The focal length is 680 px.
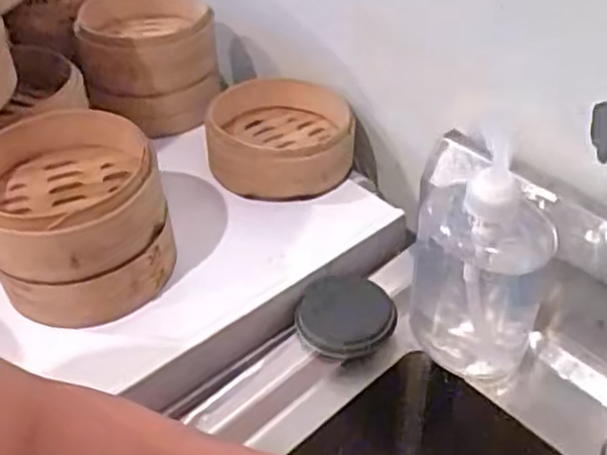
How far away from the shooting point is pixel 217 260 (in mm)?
599

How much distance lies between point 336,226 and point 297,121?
15.1 centimetres

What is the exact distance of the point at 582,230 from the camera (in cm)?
50.5

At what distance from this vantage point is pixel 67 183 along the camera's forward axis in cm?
55.4

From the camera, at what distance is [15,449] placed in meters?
0.31

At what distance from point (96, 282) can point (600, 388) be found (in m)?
0.39

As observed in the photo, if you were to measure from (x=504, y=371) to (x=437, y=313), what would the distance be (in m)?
0.07

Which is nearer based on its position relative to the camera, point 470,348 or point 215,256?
point 470,348

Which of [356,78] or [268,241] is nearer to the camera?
[268,241]

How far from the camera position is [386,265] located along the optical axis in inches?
23.62

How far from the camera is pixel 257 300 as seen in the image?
560 millimetres

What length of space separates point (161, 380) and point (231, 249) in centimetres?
14.0

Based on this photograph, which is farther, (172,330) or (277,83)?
(277,83)

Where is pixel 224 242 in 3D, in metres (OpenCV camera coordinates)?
(-0.072, 0.013, 0.620)

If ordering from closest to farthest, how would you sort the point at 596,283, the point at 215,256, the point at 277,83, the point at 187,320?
the point at 596,283 < the point at 187,320 < the point at 215,256 < the point at 277,83

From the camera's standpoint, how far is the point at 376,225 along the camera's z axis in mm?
624

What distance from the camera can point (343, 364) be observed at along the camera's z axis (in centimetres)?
55.0

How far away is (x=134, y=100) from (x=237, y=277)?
0.807ft

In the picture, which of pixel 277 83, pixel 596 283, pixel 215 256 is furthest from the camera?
pixel 277 83

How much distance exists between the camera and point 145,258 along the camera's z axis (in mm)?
527

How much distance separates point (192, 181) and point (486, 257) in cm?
31.7

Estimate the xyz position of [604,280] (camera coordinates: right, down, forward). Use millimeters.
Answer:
(214, 38, 491)

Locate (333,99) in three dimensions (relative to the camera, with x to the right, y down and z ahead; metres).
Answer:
(0.031, -0.131, 0.697)
